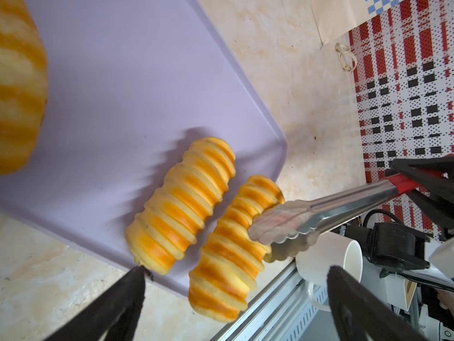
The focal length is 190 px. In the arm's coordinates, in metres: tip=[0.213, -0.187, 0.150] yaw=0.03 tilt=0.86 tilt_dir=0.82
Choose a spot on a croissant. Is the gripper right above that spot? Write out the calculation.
Croissant: at (163, 229)
Where the gripper would land: (164, 240)
Error right in the image ≈ -0.001 m
Error up in the image ≈ 0.008 m
Image right, in the arm's axes = (cos(yaw), sin(yaw)) = (cos(0.03), sin(0.03)) = (1.000, 0.030)
Image up, in the arm's axes = (-sin(yaw), cos(yaw)) = (-0.030, 1.000)
Move = error right × image right + error up × image up = -0.001 × (1.000, 0.030) + 0.008 × (-0.030, 1.000) = (-0.001, 0.008) m
Target = tip + move = (0.213, -0.187) + (-0.001, 0.008) = (0.212, -0.179) m
Distance to move = √((-0.001)² + 0.008²) = 0.008 m
Lined up (within 0.02 m)? 0.008 < 0.02, so yes
